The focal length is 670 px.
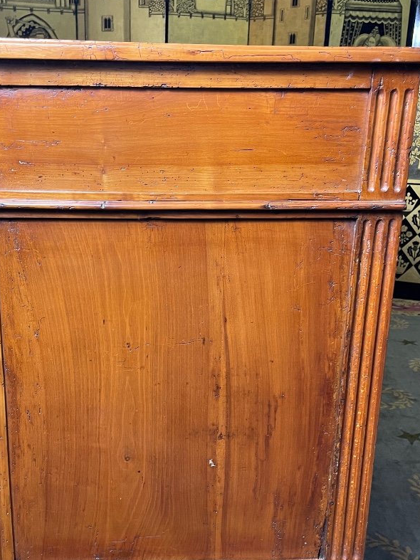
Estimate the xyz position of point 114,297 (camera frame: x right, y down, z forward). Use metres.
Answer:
(-0.15, 0.03, 1.07)

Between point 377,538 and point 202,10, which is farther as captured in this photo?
point 202,10

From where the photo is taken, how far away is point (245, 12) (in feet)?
13.0

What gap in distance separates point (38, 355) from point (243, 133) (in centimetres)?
48

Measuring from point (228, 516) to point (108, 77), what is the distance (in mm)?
764

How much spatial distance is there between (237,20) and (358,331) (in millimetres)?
3271

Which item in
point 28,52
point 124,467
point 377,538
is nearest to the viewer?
point 28,52

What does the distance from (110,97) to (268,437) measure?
61 centimetres

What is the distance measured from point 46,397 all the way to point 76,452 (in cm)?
11

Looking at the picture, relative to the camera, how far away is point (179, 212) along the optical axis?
40.9 inches

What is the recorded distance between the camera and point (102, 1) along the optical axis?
3.86m

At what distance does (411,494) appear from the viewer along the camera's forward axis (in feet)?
6.41

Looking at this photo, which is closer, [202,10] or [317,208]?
[317,208]

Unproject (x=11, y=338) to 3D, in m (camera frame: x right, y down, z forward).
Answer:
(-0.32, 0.09, 1.07)

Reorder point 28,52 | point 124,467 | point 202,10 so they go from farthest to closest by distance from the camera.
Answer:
1. point 202,10
2. point 124,467
3. point 28,52

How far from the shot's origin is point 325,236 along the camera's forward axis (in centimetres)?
108

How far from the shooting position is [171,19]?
3.91 metres

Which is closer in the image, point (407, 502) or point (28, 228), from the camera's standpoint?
point (28, 228)

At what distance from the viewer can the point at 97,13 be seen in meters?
3.88

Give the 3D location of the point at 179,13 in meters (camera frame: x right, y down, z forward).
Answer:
(-0.18, -1.52, 3.90)

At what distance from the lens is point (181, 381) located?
1.11 meters

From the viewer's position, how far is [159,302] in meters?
1.08

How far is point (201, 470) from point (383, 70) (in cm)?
71
